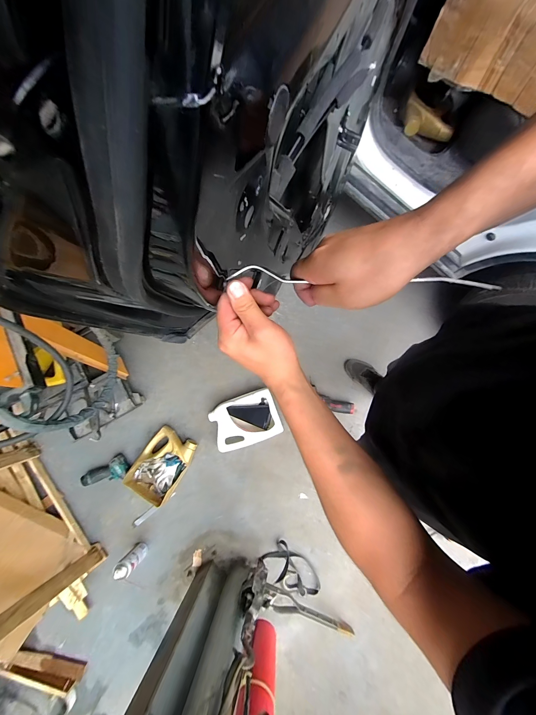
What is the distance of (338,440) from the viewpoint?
28.2 cm

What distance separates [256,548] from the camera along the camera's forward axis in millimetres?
1188

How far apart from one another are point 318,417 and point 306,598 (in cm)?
123.7

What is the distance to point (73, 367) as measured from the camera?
99.0 centimetres

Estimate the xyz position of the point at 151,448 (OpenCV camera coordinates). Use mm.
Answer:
(-524, 410, 1222)

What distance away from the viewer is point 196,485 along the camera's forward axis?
4.114ft

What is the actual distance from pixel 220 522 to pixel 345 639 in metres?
0.708

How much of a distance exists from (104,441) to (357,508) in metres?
1.347

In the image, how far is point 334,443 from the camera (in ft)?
0.908

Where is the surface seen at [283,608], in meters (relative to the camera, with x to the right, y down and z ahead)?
(0.058, 0.932, 1.008)

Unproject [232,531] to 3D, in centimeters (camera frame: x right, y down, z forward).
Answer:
(-15.4, 76.0, 118.6)

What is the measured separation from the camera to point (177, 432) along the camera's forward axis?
1.276 m

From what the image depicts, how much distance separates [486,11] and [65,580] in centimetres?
221.6

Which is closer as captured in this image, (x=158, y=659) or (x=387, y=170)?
(x=158, y=659)

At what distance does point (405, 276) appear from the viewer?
0.203m

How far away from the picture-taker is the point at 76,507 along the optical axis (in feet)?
4.021

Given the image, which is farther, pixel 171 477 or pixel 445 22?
pixel 171 477

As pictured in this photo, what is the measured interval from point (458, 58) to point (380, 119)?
24.0 cm

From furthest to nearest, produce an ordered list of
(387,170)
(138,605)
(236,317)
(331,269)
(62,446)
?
(62,446) → (138,605) → (387,170) → (236,317) → (331,269)

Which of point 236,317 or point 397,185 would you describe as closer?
point 236,317

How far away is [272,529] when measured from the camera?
1.189 m

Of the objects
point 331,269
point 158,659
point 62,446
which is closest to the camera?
point 331,269

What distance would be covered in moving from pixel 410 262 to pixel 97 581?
1608 mm
